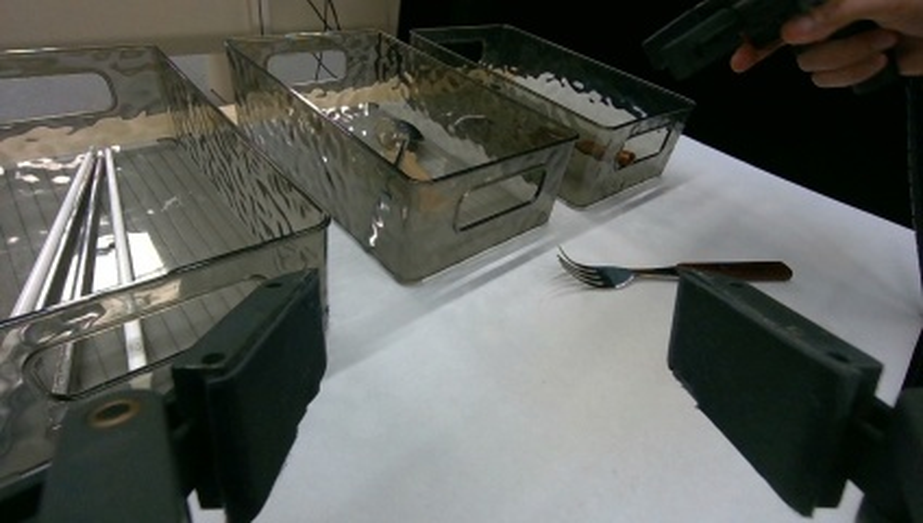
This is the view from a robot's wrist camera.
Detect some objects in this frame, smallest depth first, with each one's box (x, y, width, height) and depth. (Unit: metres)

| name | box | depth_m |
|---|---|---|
| white chopstick | [104, 148, 44, 222] | 0.224 |
| clear gray plastic bin | [0, 46, 331, 444] | 0.310 |
| fork with wooden handle | [557, 248, 235, 40] | 0.339 |
| clear gray plastic bin | [409, 24, 285, 183] | 0.374 |
| clear gray plastic bin | [226, 31, 349, 252] | 0.425 |

